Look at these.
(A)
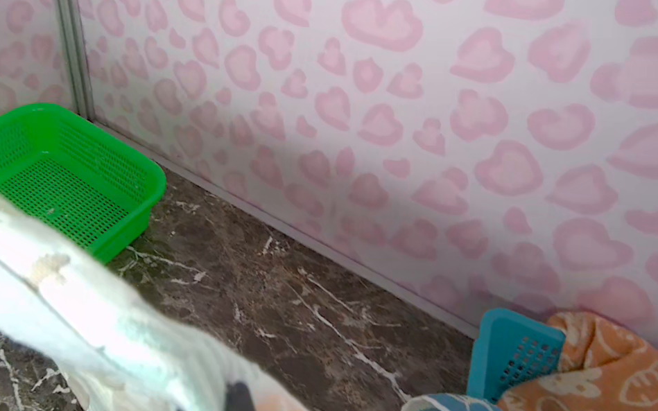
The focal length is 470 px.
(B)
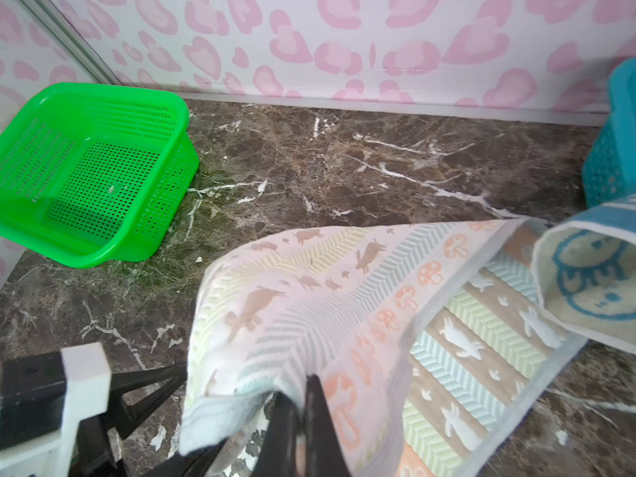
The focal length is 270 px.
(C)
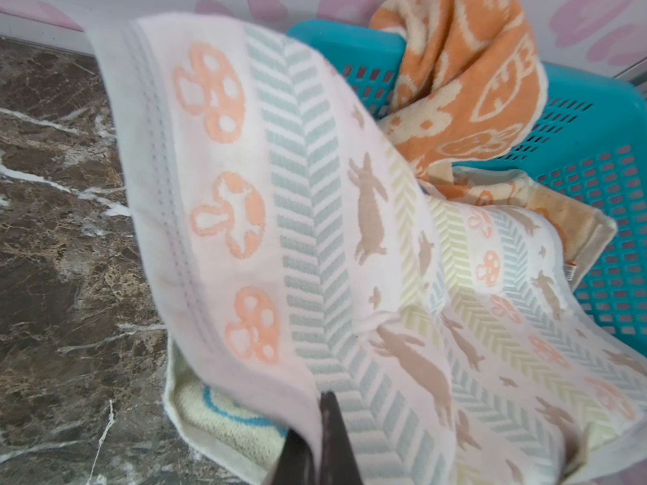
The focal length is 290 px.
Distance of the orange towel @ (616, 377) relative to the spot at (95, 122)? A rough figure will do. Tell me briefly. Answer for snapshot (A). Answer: roughly 948 millimetres
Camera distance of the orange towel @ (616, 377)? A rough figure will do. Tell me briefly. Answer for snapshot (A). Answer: I'd say 625 millimetres.
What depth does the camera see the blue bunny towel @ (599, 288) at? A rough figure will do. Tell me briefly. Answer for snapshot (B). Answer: Roughly 208 millimetres from the viewpoint.
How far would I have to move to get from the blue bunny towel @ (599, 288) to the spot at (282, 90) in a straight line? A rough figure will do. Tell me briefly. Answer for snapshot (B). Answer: Around 487 millimetres, point to point.
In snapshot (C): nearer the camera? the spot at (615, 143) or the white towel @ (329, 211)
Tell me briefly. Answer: Pretty sure it's the white towel @ (329, 211).
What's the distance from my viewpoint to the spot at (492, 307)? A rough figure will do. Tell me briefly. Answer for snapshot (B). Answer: It's 308 millimetres away.
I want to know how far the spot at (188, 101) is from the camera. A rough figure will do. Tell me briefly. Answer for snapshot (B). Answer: 521 millimetres, roughly.
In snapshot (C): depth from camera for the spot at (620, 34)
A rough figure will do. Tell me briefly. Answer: 262 millimetres from the camera.
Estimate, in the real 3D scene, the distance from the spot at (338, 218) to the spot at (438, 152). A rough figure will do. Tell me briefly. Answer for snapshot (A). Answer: Looks like 208 millimetres.
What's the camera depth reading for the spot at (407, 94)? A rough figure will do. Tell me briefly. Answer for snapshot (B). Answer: Depth: 436 millimetres.
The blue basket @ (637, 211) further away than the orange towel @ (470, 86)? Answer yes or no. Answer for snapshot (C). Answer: yes
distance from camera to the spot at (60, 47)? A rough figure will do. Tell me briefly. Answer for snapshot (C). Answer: 231 millimetres.
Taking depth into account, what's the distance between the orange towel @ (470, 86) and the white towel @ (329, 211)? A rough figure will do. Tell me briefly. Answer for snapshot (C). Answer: About 146 millimetres apart.
